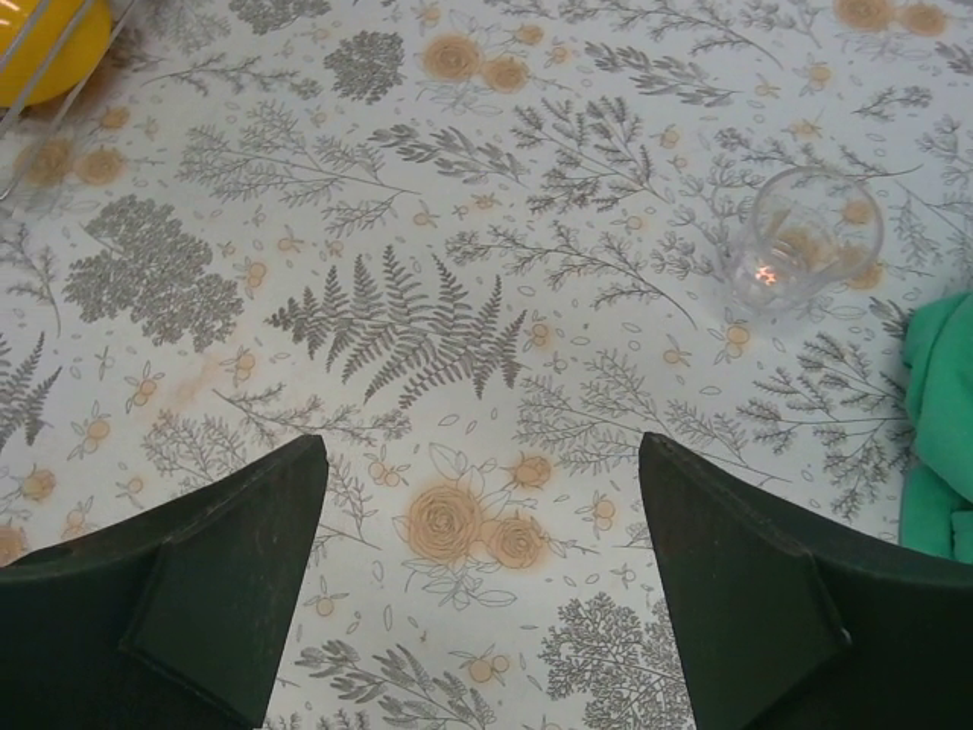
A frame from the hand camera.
Operator: Which way should the camera turn, right or left, for the green cloth located at (x=937, y=498) to still be visible after whatever is at the centre of the current view has left the frame?
Robot: right
Operator: Would the green cloth located at (x=937, y=498) have to move rightward in the picture to reach its centre?
Robot: no
